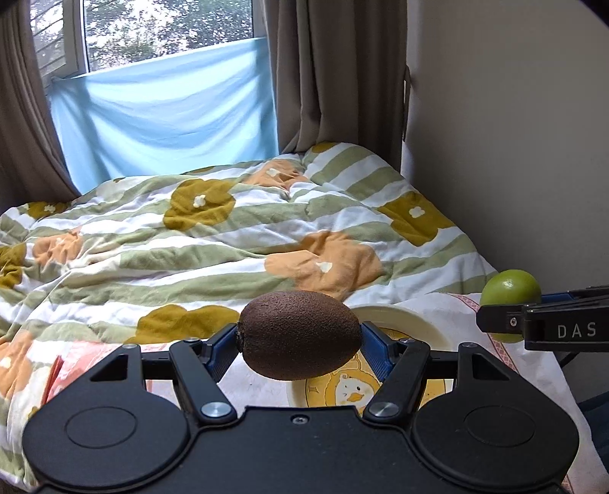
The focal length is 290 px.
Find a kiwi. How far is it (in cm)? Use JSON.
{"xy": [290, 335], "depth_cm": 12.7}
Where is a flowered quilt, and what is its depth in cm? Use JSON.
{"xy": [144, 259], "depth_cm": 71.0}
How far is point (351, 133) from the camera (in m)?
1.151
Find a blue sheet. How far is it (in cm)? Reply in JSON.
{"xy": [197, 108], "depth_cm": 116.6}
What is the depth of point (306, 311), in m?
0.133
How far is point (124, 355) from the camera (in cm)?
8.4
